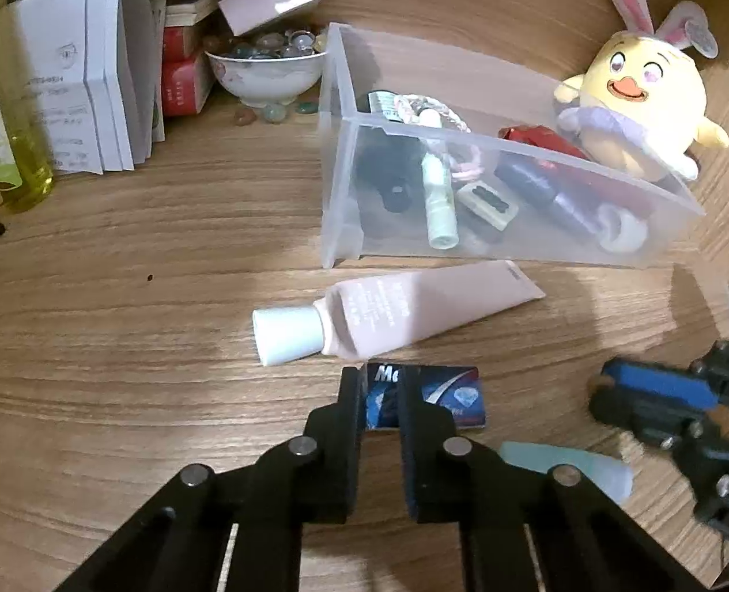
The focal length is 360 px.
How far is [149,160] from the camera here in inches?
7.77

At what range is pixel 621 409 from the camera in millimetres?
107

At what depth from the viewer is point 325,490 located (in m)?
0.067

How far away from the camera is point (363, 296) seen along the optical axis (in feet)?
0.475

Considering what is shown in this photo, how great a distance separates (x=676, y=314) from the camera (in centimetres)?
19.7

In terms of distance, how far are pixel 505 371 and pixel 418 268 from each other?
0.220ft

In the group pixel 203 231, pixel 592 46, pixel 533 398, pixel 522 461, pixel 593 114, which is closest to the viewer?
pixel 522 461

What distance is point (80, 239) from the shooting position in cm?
15.2

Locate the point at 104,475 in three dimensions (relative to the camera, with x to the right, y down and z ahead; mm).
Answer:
(-99, 68, 94)

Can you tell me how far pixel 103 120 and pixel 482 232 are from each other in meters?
0.229

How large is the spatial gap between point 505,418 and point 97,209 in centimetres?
24.8

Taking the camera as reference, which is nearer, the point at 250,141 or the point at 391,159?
the point at 391,159

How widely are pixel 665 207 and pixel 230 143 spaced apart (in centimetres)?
29.3

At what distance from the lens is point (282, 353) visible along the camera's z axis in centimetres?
12.1

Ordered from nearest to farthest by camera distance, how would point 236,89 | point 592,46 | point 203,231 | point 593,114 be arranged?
1. point 203,231
2. point 236,89
3. point 593,114
4. point 592,46

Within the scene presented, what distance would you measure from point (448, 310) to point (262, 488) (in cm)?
11.2

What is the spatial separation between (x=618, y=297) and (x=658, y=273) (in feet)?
0.270

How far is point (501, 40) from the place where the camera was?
0.290 metres

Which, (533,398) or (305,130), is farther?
(305,130)

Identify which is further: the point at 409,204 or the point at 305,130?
the point at 305,130

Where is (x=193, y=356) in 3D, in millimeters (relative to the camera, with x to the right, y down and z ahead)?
(-70, 25, 131)

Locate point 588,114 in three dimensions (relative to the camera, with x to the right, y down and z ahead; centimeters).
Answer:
(21.7, -17.7, 26.1)

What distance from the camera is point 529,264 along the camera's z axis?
19.4 centimetres
